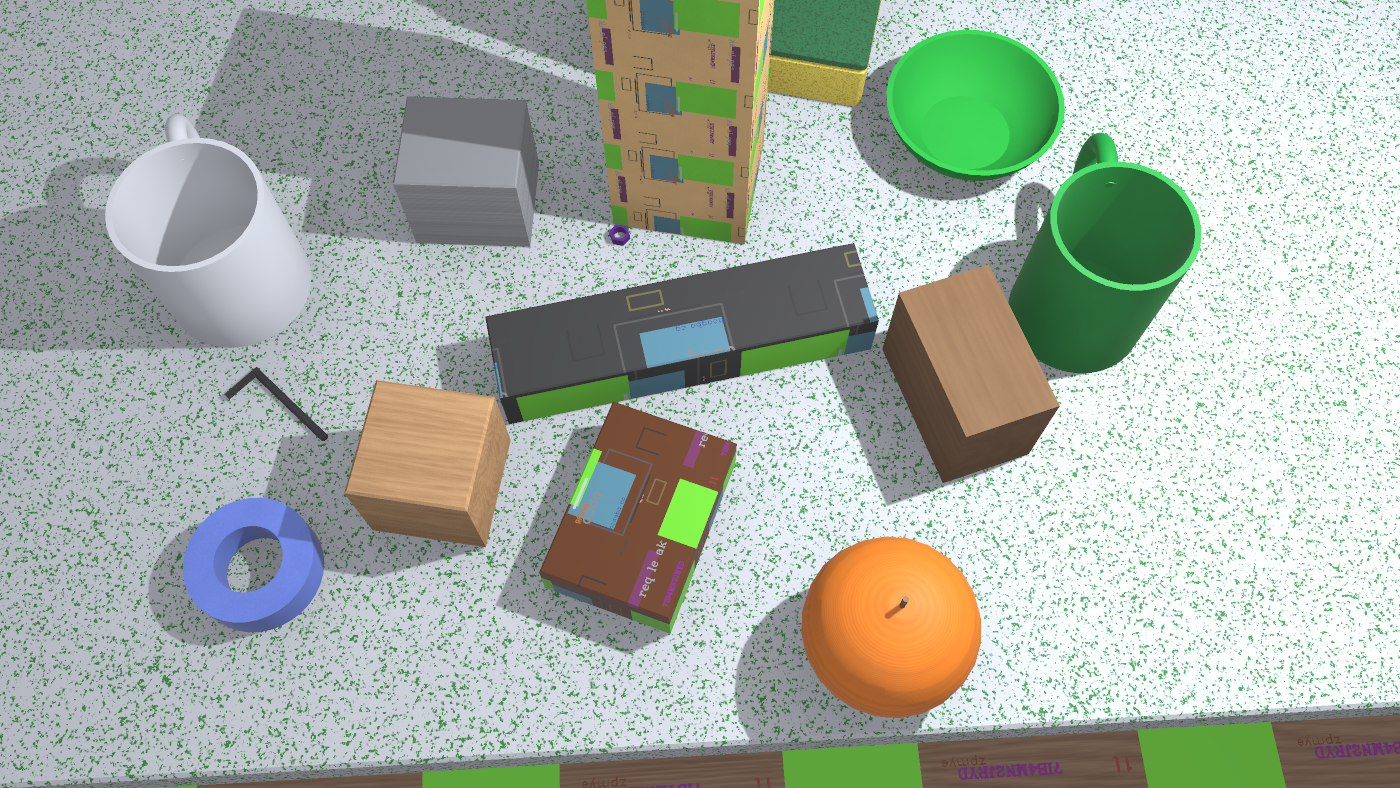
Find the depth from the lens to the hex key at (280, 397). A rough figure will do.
641 mm.
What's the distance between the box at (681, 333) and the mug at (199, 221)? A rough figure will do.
264 mm.
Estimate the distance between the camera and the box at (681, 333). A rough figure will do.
621 mm.
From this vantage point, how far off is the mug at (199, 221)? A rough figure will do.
666 mm.
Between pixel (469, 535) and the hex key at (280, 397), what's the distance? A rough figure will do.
129 mm.
